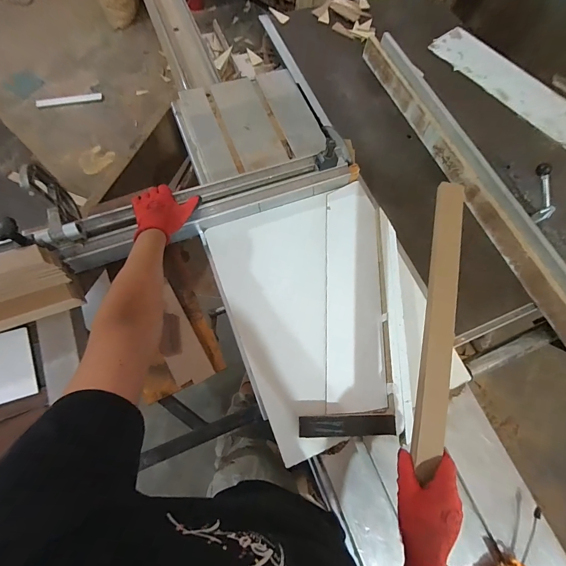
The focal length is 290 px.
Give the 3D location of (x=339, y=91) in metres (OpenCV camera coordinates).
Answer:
(0.177, -0.599, 0.906)

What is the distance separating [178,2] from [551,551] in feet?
5.75

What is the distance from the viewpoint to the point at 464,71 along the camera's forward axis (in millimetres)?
954

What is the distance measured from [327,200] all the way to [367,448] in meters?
0.57

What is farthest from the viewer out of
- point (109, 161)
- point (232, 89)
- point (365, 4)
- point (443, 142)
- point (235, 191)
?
point (109, 161)

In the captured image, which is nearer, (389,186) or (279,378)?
(279,378)

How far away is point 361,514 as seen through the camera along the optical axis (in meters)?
0.54

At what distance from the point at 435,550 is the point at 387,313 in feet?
1.25

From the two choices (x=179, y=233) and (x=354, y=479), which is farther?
(x=179, y=233)

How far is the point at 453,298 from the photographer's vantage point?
1.568ft

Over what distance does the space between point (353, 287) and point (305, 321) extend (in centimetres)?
13.3

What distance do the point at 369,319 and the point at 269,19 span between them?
102.9 centimetres

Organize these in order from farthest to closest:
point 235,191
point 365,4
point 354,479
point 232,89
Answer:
point 365,4, point 232,89, point 235,191, point 354,479

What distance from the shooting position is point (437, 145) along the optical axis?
0.81 m

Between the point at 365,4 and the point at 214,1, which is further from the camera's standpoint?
the point at 214,1

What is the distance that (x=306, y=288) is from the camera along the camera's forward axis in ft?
2.22

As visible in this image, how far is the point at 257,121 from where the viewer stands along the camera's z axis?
0.83m

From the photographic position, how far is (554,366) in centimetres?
130.6

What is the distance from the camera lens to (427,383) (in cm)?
45.9

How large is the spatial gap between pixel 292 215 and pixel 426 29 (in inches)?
35.62

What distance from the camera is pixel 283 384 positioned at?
0.60m

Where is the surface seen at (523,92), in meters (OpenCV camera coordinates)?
(0.772, -0.610, 0.930)

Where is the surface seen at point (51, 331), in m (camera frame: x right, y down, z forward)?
(-0.510, 0.106, 0.639)
